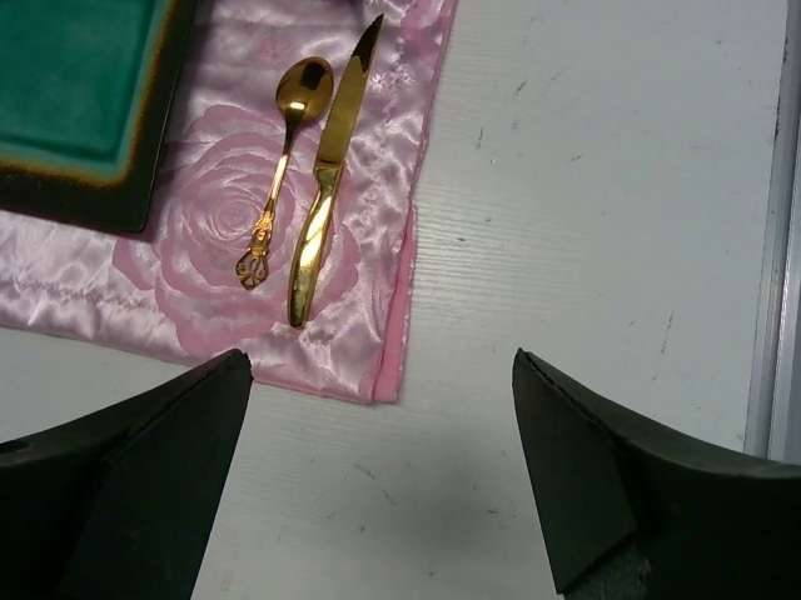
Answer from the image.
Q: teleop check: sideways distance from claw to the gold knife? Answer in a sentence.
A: The horizontal offset in the image from the tool tip to the gold knife is 0.038 metres left.
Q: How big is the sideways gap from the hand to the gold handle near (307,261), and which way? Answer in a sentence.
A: For the fingers to line up with the gold handle near (307,261), the hand should shift 0.055 metres left.
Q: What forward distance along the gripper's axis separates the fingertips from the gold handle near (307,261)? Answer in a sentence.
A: Counting only the direction the gripper points, the gold handle near (307,261) is ahead of the jaw tips by 0.140 metres.
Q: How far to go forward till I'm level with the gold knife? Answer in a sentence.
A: The gripper's remaining advance to be level with the gold knife is 0.206 metres.
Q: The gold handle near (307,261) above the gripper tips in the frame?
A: Yes.
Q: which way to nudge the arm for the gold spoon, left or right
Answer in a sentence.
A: Measured against the claw, the gold spoon lies left.
